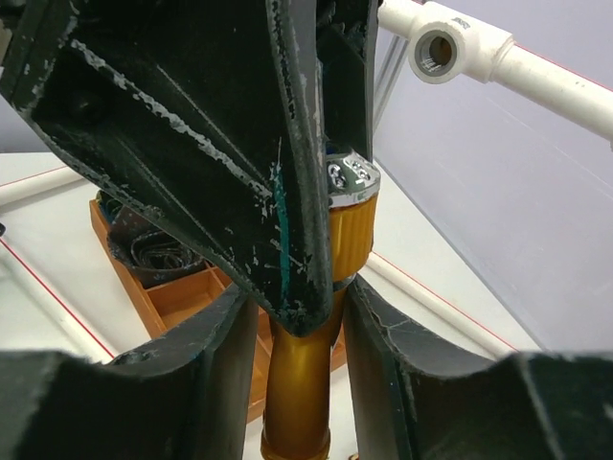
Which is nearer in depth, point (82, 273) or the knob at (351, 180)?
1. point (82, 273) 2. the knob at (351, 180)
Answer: 2. the knob at (351, 180)
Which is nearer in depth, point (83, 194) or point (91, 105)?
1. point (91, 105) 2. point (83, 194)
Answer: 1. point (91, 105)
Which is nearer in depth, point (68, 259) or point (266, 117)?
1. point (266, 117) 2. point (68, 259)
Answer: 1. point (266, 117)
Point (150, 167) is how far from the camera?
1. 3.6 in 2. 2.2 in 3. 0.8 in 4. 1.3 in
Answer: 1. 3.6 in
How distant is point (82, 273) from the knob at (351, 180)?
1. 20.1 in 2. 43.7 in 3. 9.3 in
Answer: 1. 20.1 in
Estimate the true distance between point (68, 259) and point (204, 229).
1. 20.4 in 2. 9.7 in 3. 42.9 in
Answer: 1. 20.4 in
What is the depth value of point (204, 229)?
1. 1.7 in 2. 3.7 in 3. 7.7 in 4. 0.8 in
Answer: 2. 3.7 in
